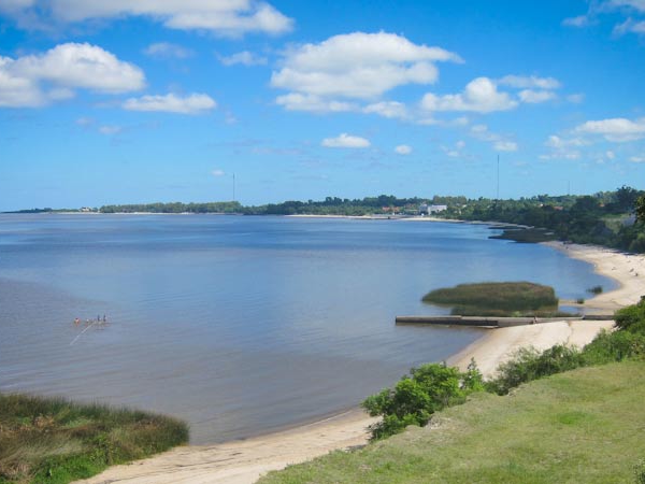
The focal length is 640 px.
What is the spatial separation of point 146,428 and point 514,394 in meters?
15.1

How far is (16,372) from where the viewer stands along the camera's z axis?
3819cm

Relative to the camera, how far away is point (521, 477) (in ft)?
45.6

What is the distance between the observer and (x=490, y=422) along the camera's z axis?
18.1 m

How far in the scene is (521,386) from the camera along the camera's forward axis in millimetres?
21770

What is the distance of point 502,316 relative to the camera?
182 ft

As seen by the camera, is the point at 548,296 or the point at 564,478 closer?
the point at 564,478

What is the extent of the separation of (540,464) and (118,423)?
1860cm

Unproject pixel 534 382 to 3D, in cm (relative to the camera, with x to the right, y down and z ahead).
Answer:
(731, 483, 2189)

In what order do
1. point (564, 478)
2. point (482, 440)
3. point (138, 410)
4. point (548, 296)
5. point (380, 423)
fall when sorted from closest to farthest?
point (564, 478)
point (482, 440)
point (380, 423)
point (138, 410)
point (548, 296)

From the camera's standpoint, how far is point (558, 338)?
45762 mm

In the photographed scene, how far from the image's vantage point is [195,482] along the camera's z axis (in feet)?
67.7

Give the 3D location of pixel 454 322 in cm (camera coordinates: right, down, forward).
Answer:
(1117, 679, 5400)

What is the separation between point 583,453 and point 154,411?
21842mm

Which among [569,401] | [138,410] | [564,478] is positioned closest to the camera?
[564,478]

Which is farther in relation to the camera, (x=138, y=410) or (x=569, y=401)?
(x=138, y=410)

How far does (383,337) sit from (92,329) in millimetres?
23240

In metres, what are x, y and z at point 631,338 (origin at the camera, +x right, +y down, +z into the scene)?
(13.60, 4.24, 27.96)

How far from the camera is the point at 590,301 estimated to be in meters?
65.1

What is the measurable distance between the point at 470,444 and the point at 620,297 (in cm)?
5720

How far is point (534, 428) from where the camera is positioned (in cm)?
1740

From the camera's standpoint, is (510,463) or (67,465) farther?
(67,465)

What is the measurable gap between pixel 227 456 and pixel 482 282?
5680 centimetres
